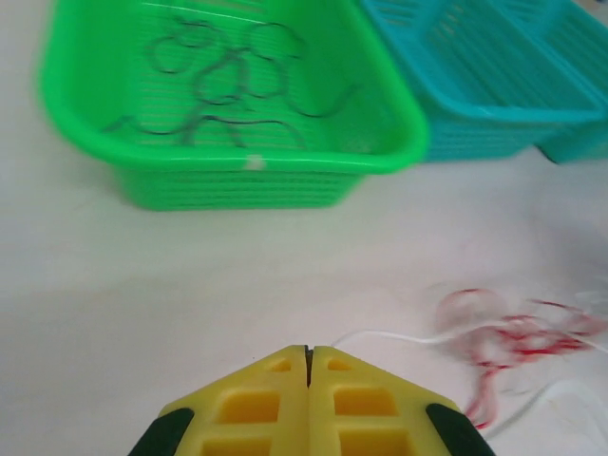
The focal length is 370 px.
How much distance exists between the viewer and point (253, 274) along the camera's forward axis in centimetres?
28.5

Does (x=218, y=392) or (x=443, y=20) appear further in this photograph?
(x=443, y=20)

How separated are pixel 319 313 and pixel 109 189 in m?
0.19

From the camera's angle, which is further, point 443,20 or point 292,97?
point 443,20

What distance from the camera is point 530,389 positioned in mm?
300

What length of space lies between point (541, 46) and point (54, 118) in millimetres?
542

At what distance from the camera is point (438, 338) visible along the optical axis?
302 mm

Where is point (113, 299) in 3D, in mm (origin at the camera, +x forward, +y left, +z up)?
(244, 125, -47)

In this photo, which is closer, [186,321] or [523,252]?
[186,321]

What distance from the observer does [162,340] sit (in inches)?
9.40

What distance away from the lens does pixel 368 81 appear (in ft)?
1.12

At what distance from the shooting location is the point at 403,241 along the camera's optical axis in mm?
351

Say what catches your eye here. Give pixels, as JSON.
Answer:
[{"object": "white cable", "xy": [389, 334]}]

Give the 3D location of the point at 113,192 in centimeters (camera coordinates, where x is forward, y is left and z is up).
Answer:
(28.8, 14.8, 2.7)

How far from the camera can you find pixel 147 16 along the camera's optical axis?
1.389 ft

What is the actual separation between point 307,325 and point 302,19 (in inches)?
14.87

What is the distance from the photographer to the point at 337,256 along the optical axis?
31.8cm

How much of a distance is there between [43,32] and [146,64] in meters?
0.10
